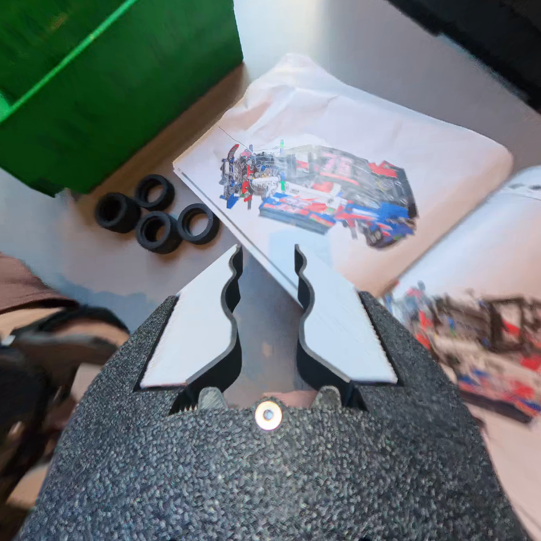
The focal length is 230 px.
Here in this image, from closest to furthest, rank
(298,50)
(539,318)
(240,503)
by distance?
1. (240,503)
2. (539,318)
3. (298,50)

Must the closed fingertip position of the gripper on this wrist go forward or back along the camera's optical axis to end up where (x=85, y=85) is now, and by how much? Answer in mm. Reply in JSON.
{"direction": "forward", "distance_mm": 54}

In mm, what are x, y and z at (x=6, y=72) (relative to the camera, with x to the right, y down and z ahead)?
(-342, -257, 295)

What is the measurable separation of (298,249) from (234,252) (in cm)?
3.6

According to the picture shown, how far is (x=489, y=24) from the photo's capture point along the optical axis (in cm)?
22.5

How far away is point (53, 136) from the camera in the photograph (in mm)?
223

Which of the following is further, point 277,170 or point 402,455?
point 277,170

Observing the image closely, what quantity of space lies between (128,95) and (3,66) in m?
0.216

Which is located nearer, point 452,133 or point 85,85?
point 452,133

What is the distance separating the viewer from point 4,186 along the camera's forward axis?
33.3 centimetres

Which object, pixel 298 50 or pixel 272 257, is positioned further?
pixel 298 50

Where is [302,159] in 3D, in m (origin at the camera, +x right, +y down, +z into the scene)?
(0.032, -0.110, 0.224)

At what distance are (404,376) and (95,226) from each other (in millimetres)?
347

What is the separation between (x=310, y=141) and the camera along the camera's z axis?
0.751ft

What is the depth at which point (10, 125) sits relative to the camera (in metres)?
0.198

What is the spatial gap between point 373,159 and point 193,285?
0.188m

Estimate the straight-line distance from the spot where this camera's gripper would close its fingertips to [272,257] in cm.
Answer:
4.3

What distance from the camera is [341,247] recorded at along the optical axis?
17.9cm

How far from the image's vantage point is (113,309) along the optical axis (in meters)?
0.255

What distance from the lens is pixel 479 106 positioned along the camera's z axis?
211 mm

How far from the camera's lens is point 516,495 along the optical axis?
0.154m

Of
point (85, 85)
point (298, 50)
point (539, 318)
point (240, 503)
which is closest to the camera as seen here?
point (240, 503)

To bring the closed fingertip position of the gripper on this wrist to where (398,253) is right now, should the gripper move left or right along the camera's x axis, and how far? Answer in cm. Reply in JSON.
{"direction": "right", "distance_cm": 9.6}

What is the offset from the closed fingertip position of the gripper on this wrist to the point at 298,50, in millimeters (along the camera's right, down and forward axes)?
(34, -246, 115)

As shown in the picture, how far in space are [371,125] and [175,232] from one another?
0.722 ft

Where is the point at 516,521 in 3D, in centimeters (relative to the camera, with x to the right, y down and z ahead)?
(4.5, 4.6, 4.1)

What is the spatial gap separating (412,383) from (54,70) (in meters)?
0.320
